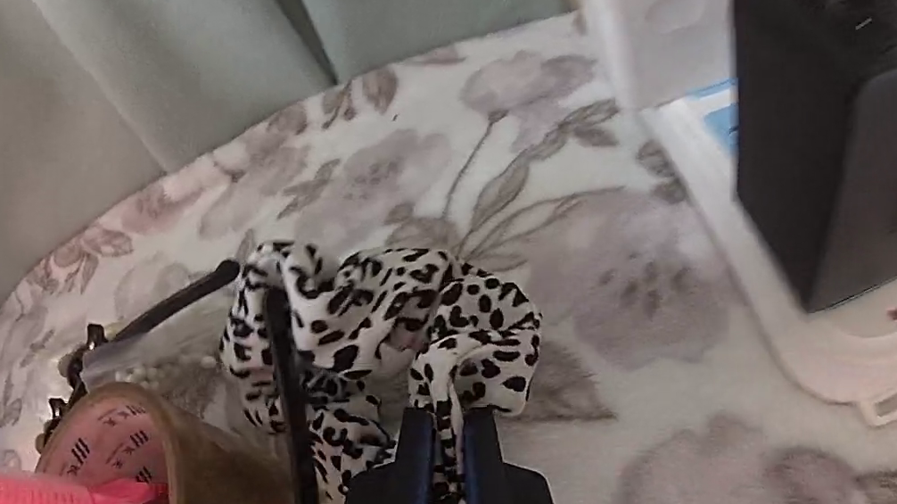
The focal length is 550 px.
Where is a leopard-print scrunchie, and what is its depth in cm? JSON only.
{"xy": [395, 319], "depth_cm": 13.8}
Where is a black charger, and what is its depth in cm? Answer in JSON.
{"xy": [850, 150], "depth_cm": 6.6}
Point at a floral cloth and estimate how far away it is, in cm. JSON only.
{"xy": [743, 471], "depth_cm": 11.4}
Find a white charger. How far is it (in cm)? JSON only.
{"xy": [662, 7], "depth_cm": 13.1}
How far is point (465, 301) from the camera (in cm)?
13.9
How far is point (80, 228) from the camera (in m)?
0.309
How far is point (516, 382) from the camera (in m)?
0.134
